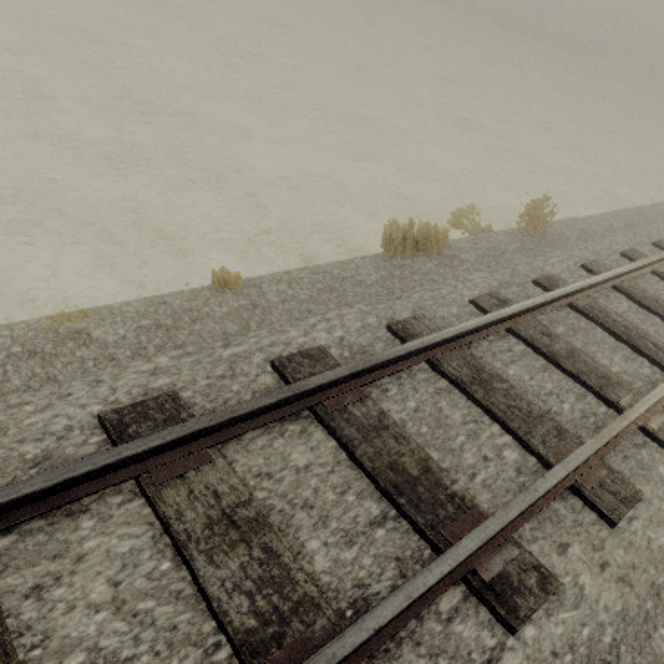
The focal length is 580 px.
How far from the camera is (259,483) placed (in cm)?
384

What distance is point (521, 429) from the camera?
195 inches

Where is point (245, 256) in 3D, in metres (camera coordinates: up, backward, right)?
(1.16, -8.56, -1.29)

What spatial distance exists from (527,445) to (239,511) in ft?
8.19

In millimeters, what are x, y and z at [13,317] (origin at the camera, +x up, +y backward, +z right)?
(179, -6222, -3419)

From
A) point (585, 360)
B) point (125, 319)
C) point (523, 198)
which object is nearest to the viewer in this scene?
point (125, 319)

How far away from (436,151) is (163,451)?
46.4ft

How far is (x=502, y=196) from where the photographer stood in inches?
563

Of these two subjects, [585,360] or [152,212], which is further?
[152,212]

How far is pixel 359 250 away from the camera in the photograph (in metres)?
9.74

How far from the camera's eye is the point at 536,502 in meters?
4.13

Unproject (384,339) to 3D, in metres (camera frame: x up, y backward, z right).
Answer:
(-0.05, -5.55, 0.50)

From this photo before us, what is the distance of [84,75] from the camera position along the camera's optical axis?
12.8 meters

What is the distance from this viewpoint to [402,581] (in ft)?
11.8

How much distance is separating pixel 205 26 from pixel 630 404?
20031mm

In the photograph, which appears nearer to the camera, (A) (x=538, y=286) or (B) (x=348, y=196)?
(A) (x=538, y=286)

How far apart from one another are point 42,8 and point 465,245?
14922 mm

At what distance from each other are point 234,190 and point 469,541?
8.03 meters

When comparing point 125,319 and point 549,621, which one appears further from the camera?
point 125,319

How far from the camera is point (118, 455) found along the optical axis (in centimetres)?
342

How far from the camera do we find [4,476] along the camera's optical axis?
3.38m

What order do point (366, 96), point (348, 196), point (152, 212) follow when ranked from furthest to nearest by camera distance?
point (366, 96) > point (348, 196) > point (152, 212)
